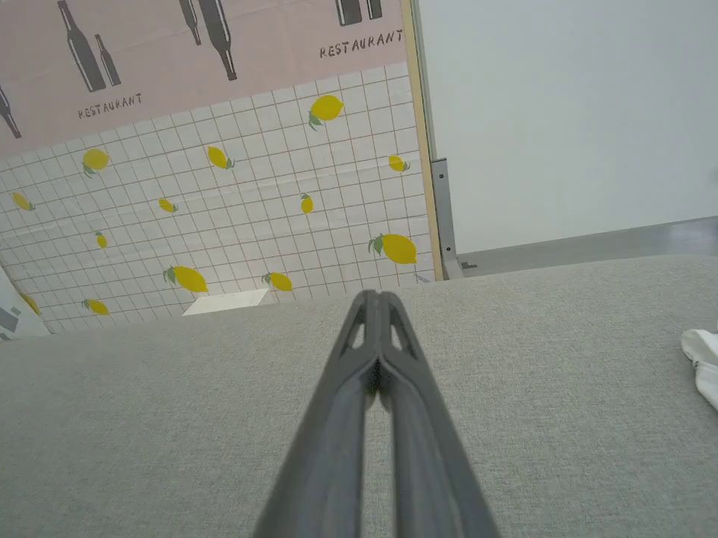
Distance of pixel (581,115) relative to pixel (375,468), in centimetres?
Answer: 102.3
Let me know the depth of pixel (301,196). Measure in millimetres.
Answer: 901
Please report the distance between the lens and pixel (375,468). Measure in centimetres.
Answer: 21.6
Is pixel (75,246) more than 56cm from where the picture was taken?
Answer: Yes
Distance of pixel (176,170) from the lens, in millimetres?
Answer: 904
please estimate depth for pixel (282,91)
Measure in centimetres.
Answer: 80.3
